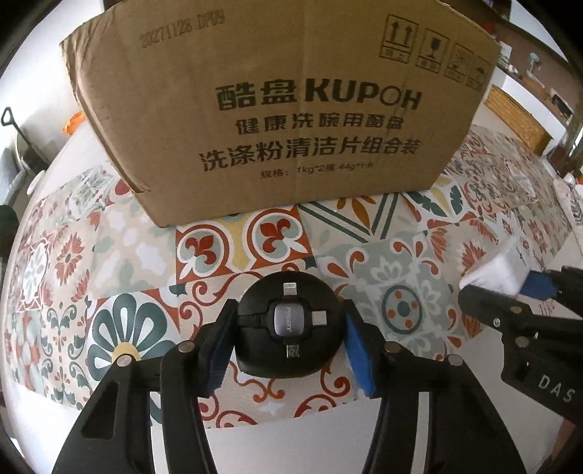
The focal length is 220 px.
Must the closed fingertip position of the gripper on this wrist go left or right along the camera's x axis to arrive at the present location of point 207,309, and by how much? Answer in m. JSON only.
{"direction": "left", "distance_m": 0.049}

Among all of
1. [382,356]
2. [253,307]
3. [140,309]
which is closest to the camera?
[382,356]

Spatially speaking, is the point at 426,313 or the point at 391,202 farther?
the point at 391,202

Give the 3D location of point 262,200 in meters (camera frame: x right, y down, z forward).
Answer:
(-0.018, -0.032, 0.147)

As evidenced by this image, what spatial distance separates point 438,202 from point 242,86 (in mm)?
184

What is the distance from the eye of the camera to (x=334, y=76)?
7.6 centimetres

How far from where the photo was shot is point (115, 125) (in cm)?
6.9

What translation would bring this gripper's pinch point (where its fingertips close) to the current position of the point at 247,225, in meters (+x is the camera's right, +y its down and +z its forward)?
(-0.029, -0.051, 0.023)

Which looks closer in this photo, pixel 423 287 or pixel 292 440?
pixel 292 440

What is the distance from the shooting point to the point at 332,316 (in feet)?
0.328

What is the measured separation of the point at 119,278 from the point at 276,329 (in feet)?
0.421

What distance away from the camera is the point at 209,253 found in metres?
0.142

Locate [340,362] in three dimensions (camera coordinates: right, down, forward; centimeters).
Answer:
(2.8, 6.4, 11.1)

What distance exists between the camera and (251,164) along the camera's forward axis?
0.116 metres

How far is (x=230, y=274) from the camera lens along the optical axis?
13.6cm

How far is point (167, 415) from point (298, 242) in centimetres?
12.3

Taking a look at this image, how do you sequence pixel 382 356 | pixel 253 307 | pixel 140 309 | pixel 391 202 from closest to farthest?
pixel 382 356
pixel 253 307
pixel 140 309
pixel 391 202

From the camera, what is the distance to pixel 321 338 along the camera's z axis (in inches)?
3.72

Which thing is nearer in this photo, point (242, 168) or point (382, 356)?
point (382, 356)

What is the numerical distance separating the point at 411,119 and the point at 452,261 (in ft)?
0.356

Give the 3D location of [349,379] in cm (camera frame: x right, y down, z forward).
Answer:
(3.3, 7.3, 10.6)

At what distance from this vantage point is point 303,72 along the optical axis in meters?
0.073

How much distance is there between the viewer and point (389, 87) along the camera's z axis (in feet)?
0.267

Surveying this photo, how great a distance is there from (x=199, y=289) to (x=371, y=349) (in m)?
0.105

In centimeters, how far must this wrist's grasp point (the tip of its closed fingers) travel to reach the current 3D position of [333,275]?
3.3

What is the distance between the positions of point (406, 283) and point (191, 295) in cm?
13.9

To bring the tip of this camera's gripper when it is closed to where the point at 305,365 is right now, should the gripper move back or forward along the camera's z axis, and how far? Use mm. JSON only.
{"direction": "back", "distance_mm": 40}
